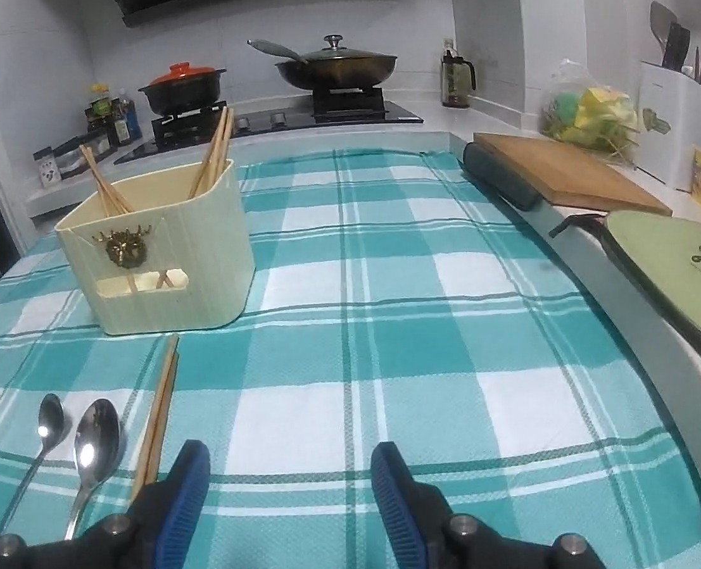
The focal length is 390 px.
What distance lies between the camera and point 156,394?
0.264 m

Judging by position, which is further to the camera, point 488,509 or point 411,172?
point 411,172

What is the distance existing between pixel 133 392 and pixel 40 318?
0.784ft

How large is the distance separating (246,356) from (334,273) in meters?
0.141

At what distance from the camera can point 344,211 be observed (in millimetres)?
549

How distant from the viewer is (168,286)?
1.025ft

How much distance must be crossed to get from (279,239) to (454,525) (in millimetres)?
440

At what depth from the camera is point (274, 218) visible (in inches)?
21.29

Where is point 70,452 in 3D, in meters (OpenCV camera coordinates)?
(-0.208, 0.121, 0.216)

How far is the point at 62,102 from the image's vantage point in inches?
34.14

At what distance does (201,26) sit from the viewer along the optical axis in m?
1.043

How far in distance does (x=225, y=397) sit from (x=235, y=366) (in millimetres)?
33

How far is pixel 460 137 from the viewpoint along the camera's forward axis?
0.717m

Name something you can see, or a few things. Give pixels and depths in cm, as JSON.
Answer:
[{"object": "orange lid", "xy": [181, 72], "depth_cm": 88.1}, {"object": "wooden cutting board", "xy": [567, 177], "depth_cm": 44.6}, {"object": "lidded wok", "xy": [337, 66], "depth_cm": 83.8}]

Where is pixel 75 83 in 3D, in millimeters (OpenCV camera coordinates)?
(-854, -723, 930)

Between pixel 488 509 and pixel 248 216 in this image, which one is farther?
pixel 248 216

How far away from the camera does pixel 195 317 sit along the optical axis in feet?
1.080

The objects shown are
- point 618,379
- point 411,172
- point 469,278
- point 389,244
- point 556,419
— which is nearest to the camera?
point 556,419
